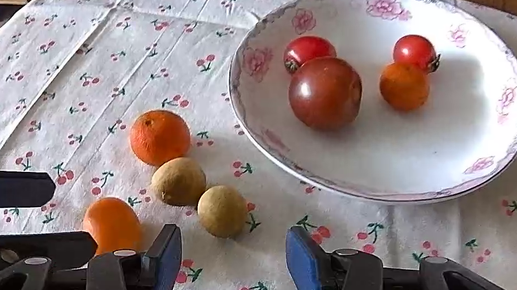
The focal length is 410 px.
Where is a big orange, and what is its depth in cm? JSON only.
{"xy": [160, 134], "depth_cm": 22.7}
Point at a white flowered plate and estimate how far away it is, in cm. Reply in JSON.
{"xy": [439, 151], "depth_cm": 21.2}
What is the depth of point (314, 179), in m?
0.183
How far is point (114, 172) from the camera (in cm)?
24.5
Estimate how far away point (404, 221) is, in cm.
19.8
